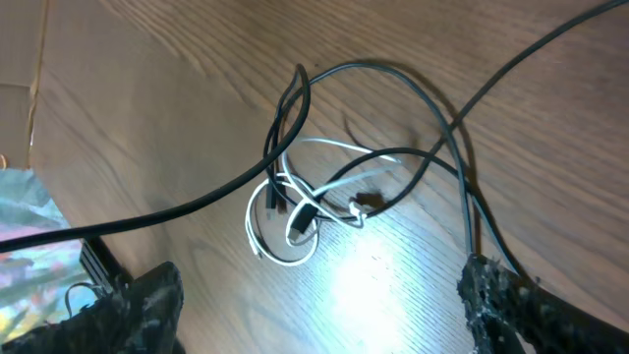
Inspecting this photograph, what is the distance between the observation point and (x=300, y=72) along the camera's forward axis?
31.9 centimetres

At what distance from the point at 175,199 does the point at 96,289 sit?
262 millimetres

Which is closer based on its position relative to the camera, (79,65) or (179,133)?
(179,133)

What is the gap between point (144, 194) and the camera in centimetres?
49.6

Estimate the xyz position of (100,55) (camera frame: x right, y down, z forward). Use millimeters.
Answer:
(-360, -205, 539)

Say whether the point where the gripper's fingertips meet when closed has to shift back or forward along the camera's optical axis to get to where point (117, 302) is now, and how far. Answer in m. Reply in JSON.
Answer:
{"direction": "back", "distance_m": 0.021}

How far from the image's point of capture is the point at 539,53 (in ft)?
0.703

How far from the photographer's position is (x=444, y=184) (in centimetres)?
25.4

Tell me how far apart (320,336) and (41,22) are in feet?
2.666

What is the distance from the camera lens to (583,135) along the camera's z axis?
0.205 m

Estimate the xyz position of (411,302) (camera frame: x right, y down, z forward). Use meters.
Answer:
(0.087, 0.110, 0.276)

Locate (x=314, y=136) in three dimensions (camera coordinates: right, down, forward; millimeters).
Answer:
(2, -39, 317)

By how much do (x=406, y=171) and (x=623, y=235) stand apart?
0.465 ft

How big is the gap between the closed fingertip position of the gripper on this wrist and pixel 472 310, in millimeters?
50

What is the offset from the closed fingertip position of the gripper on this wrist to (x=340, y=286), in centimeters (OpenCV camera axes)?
(2.9, 7.5, 21.9)

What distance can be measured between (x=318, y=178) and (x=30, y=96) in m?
0.770

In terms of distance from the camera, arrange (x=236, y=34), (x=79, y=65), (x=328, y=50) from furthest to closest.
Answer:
(x=79, y=65) → (x=236, y=34) → (x=328, y=50)

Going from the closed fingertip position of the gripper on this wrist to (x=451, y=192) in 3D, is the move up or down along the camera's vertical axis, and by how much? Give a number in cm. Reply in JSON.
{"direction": "up", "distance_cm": 2.2}

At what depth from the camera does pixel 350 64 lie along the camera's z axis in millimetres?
288

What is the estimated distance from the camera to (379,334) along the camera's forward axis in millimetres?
295

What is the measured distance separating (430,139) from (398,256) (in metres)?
0.104

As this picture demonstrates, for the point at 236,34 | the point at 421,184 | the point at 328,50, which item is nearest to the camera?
the point at 421,184

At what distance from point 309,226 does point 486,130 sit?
18.3 centimetres

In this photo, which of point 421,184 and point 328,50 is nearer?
point 421,184

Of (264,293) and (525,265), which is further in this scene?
(264,293)

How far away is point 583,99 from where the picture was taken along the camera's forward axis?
8.02 inches

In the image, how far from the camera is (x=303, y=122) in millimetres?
317
